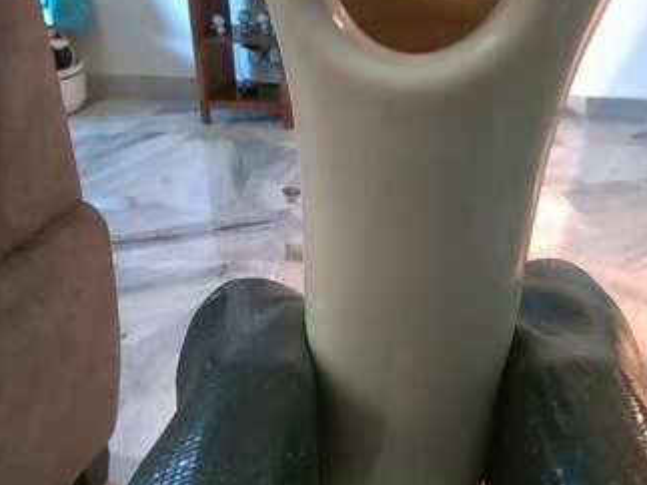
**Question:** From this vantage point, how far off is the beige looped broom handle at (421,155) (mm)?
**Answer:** About 63 mm

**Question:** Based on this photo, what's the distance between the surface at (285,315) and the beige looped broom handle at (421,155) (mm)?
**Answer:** About 31 mm

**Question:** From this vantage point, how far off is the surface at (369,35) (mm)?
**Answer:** About 68 mm

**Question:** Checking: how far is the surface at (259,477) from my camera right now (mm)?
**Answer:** About 65 mm

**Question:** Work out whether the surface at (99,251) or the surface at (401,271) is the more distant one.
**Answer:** The surface at (99,251)

